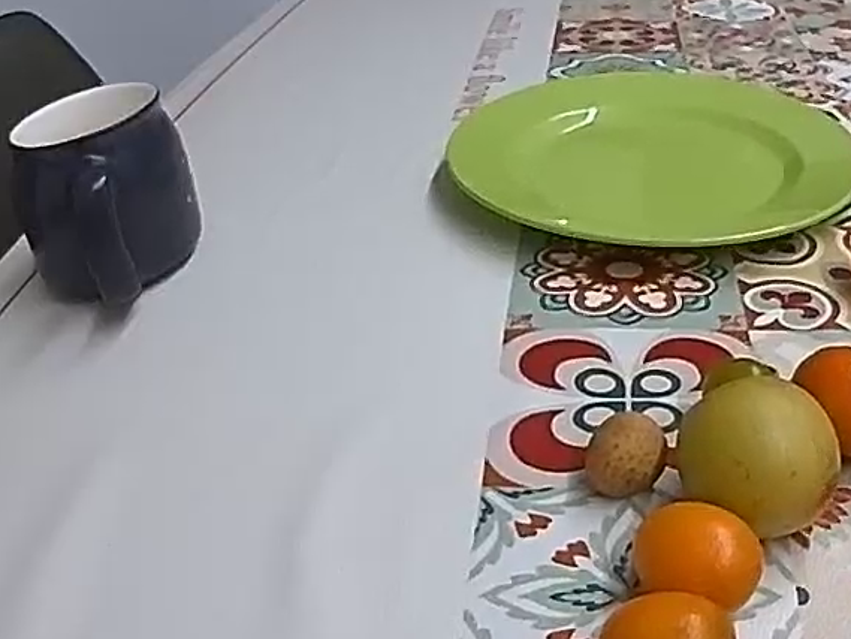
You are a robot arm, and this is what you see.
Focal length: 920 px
**Tap the dark blue mug on its right side, camera view. Does the dark blue mug end up farther or closer, relative to the large yellow-green fruit near (757, 455)?**
farther

**Going by the picture, should the large yellow-green fruit near (757, 455) be shifted right or left to make it more off-centre?**
right

**In which direction, left or right, would the dark blue mug travel across the frame if it were taken away from the middle?**
left

**In pixel coordinates where y counts downward from the top row, which of the large yellow-green fruit near (757, 455) or the dark blue mug has the smaller y value?**
the dark blue mug

